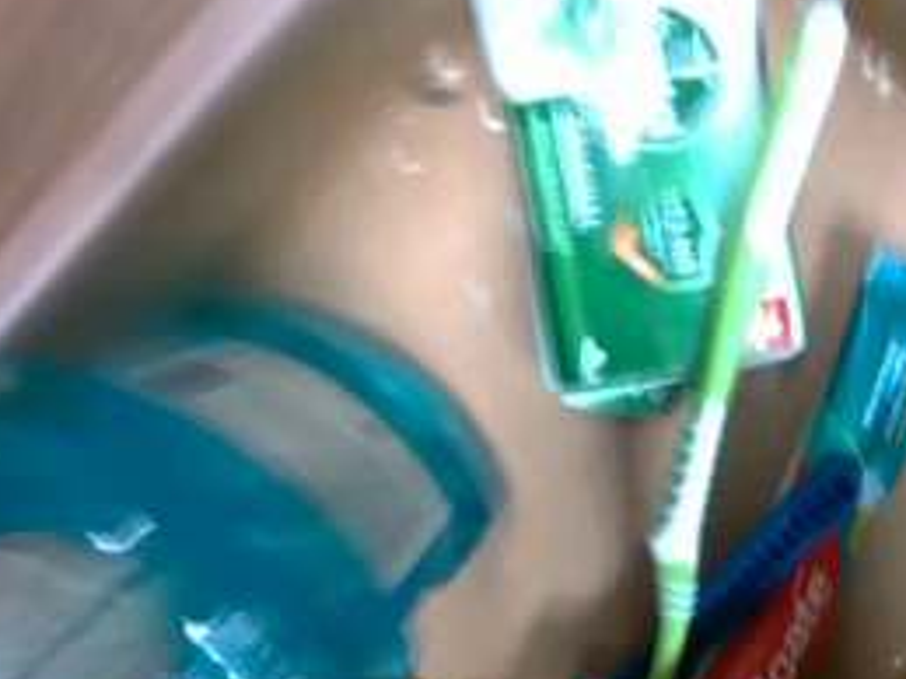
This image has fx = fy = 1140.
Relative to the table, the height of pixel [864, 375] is 1.5 cm.
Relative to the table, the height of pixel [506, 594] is 0.0 cm.
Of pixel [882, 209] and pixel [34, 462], pixel [34, 462] is higher.
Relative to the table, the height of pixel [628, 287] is 3.0 cm.
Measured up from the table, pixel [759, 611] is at 2.0 cm.
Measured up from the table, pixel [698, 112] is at 3.1 cm.
